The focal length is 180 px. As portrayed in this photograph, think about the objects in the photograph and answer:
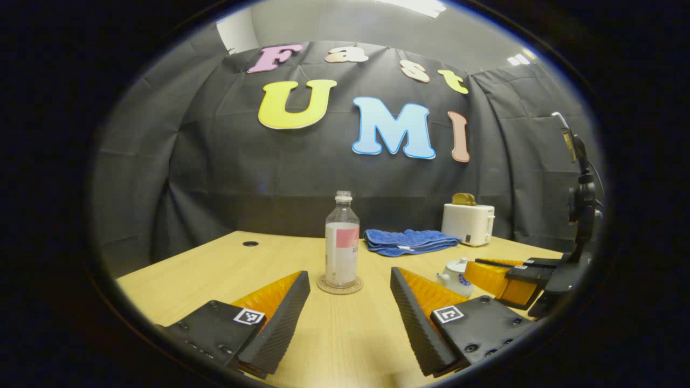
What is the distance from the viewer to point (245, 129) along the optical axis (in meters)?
0.667

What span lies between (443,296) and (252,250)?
22.26 inches

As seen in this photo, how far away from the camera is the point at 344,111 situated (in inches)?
28.06

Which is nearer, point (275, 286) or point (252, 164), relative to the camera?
point (275, 286)

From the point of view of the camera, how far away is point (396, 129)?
2.380 feet

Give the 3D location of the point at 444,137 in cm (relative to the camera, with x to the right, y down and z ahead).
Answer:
(53.0, -36.1, 75.6)

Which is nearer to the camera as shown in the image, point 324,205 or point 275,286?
point 275,286

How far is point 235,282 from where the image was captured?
0.906ft

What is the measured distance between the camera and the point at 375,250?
0.545 metres

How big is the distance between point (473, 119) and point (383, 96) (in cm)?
65.2

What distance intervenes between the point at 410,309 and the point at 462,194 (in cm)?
74.7

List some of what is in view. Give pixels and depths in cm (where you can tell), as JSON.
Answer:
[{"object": "teapot", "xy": [456, 276], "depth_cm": 21.8}, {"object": "clear water bottle", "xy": [342, 247]}, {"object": "round coaster", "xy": [339, 286], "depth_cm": 30.4}]

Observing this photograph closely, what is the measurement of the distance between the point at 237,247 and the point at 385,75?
1.197 meters

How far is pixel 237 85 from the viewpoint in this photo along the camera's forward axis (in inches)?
25.97

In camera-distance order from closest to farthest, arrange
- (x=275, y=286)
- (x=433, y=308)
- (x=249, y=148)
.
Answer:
(x=433, y=308)
(x=275, y=286)
(x=249, y=148)

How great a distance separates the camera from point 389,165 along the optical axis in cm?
72.6

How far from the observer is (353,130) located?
715mm

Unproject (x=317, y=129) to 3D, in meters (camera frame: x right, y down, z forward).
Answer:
(-0.124, -0.337, 0.701)
